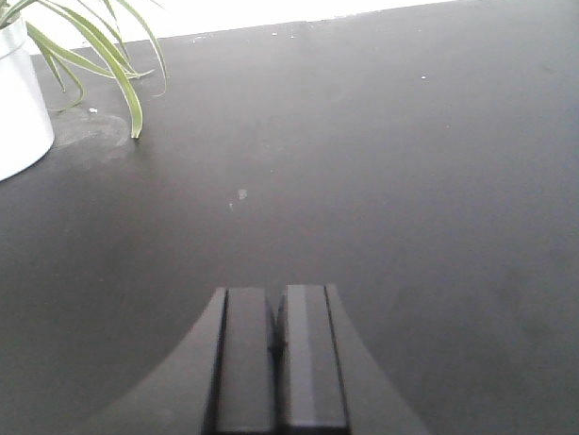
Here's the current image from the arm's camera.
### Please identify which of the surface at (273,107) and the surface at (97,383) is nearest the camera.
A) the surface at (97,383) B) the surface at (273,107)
A

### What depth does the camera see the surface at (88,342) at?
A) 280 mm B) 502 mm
A

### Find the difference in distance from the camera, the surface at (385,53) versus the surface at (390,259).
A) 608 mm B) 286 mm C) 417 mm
B

